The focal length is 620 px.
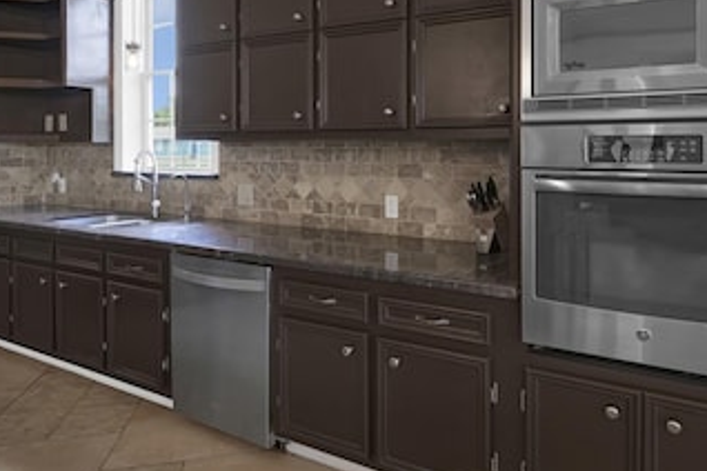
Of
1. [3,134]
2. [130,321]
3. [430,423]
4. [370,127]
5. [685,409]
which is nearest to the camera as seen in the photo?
[685,409]

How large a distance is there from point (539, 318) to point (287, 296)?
1140 millimetres

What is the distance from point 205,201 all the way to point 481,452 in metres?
2.58

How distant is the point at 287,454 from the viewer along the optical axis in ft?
9.87

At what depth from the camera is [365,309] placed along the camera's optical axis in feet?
8.27

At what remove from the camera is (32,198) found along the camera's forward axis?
17.8ft

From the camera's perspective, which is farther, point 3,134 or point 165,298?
point 3,134

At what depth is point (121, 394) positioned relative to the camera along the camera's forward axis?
3.83 metres

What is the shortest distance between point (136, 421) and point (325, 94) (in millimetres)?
1922

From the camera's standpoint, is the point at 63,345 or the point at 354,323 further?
the point at 63,345

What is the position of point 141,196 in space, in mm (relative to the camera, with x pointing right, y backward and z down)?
(-1471, -4643, -303)

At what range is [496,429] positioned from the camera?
2227 mm

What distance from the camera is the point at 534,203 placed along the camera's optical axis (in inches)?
80.1

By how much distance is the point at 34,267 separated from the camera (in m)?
4.15

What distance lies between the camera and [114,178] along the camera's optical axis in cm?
487

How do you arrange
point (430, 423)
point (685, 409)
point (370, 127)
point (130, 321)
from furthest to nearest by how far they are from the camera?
1. point (130, 321)
2. point (370, 127)
3. point (430, 423)
4. point (685, 409)

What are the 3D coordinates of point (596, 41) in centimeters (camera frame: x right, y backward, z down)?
(78, -186, -62)

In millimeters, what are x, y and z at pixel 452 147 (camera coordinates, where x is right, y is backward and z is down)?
(487, -2943, -429)

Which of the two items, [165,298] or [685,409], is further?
[165,298]

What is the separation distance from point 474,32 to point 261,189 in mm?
1813

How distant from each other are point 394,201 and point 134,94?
8.55ft

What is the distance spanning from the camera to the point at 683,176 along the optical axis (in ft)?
5.65

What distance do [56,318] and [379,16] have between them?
2.68 metres
